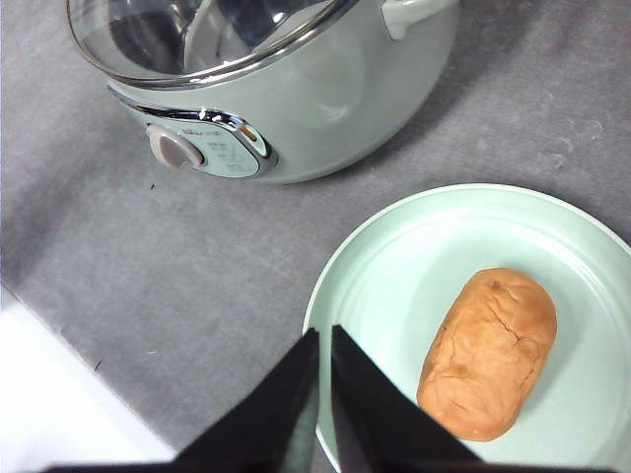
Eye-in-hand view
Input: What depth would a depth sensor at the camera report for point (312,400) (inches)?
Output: I'd say 3.7 inches.
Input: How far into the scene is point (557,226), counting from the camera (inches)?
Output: Roughly 10.4 inches.
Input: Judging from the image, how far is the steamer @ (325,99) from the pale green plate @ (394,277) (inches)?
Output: 4.8 inches or so.
